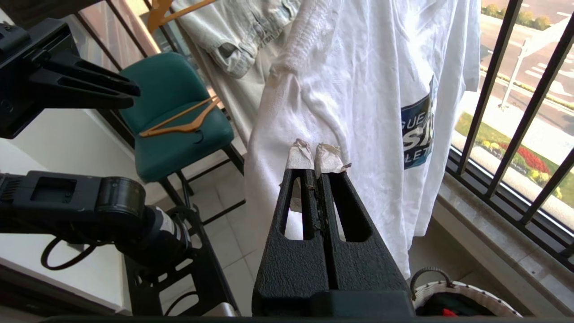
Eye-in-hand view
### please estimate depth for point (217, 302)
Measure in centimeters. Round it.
about 46cm

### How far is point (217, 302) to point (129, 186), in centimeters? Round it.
about 22cm

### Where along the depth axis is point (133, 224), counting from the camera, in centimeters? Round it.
about 41cm

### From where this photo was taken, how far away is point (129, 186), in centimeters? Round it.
about 42cm

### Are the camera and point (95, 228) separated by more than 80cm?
no

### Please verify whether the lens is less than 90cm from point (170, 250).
yes

